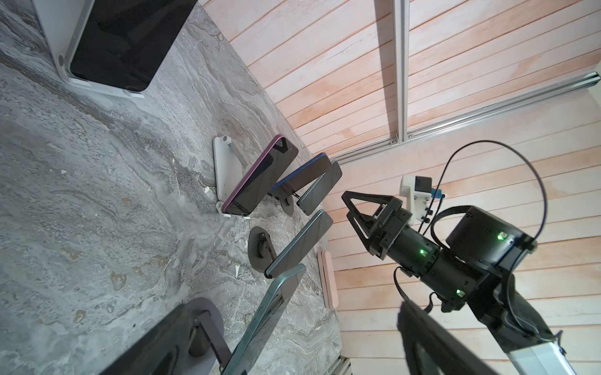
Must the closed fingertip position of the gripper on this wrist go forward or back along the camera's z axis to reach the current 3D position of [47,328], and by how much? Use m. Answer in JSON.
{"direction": "forward", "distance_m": 0.061}

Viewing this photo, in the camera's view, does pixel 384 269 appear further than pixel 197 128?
Yes

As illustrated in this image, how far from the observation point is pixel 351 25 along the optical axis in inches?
19.98

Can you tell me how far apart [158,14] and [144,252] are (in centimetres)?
22.0

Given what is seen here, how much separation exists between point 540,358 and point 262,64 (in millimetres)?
715

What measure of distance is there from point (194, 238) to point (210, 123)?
19.4cm

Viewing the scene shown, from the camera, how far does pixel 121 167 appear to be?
227 mm

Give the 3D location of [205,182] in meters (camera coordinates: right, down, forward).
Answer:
(-0.139, -0.016, 0.329)

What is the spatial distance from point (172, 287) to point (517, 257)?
1.367 feet

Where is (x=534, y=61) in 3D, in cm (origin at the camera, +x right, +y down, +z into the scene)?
(72.6, -37.5, 63.7)

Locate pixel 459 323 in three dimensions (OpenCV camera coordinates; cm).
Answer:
(52.6, 38.5, 67.0)

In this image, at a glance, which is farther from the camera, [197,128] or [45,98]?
[197,128]

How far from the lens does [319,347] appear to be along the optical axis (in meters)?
0.554

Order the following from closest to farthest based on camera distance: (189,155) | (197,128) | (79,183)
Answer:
(79,183) < (189,155) < (197,128)

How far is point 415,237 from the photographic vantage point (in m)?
0.317

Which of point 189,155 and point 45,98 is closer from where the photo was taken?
point 45,98

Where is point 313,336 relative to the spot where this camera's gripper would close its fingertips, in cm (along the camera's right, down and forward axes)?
(5.0, 29.2, 44.6)

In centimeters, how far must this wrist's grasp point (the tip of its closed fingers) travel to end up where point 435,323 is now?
5.6

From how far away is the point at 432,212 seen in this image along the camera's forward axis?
34.9cm

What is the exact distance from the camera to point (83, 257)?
0.183 meters

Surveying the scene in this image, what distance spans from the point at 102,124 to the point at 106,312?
0.173m

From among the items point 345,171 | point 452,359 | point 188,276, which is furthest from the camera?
point 345,171

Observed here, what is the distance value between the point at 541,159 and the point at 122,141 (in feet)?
3.655

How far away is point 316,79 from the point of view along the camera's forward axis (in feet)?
2.047

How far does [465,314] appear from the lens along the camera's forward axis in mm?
668

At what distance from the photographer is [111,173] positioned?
0.713 feet

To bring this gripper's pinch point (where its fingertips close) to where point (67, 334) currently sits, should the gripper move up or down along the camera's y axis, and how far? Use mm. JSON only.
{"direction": "down", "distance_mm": 51}
